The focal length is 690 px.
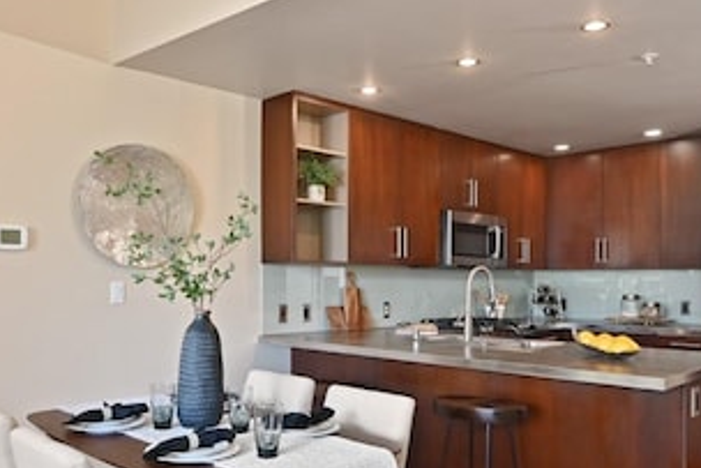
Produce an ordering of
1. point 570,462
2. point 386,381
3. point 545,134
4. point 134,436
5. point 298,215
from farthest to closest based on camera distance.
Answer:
point 545,134, point 298,215, point 386,381, point 570,462, point 134,436

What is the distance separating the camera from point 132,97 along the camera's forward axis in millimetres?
3661

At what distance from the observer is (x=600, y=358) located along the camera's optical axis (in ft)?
10.4

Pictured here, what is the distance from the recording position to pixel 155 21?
3.28m

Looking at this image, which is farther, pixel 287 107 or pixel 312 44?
pixel 287 107

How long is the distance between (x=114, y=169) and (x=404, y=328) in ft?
7.54

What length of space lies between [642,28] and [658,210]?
9.02 feet

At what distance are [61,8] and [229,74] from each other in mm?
869

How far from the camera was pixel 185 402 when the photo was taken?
2.27 meters

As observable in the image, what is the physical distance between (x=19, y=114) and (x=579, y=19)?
2.53 m

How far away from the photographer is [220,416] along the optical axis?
2308 millimetres

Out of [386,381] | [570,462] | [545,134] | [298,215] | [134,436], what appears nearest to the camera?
[134,436]

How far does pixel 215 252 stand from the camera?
3.99 metres

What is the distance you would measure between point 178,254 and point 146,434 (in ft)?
5.31

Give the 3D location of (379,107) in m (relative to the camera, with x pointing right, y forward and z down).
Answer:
(0.17, 4.44, -0.78)

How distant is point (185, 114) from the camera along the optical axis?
12.7 feet

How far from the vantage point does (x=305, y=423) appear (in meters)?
2.26

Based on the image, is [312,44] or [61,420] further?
[312,44]

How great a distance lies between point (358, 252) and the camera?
4.29 meters

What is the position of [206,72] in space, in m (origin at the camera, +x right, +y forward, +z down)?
(-0.77, 3.71, -0.84)

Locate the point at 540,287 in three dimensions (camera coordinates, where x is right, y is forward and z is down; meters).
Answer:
(1.76, 6.49, 0.51)

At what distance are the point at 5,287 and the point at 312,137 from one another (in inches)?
81.2

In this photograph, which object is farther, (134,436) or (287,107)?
(287,107)
